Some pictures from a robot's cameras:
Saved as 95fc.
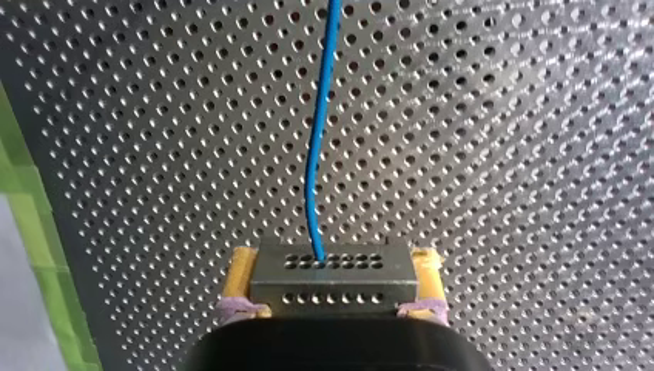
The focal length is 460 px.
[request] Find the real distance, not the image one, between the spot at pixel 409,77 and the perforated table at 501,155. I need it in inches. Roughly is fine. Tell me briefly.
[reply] Around 4 in.
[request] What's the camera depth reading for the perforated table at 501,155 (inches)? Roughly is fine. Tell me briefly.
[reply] I'd estimate 15 in.
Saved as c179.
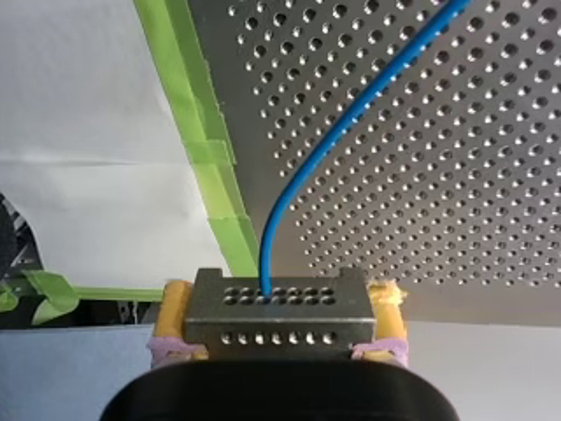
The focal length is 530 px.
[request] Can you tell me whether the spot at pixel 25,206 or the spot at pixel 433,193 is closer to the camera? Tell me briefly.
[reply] I'd say the spot at pixel 433,193.
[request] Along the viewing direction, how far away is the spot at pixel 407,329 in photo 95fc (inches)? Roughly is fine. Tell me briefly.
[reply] Looks like 3 in.
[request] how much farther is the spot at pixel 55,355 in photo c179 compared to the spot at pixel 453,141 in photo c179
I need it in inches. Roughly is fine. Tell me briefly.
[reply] The spot at pixel 55,355 in photo c179 is farther by 12 in.
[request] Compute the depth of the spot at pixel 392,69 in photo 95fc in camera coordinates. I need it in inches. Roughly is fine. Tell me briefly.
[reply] Somewhere near 14 in.
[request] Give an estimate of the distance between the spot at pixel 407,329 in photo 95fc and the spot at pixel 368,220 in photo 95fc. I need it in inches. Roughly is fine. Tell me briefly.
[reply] Best guess: 13 in.
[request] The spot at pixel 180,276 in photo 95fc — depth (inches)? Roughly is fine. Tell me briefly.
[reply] It's 18 in away.
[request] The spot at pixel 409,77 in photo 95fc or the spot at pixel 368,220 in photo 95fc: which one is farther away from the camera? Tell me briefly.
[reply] Probably the spot at pixel 368,220 in photo 95fc.
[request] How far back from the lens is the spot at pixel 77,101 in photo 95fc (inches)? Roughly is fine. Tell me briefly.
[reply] The camera is 15 in from the spot at pixel 77,101 in photo 95fc.
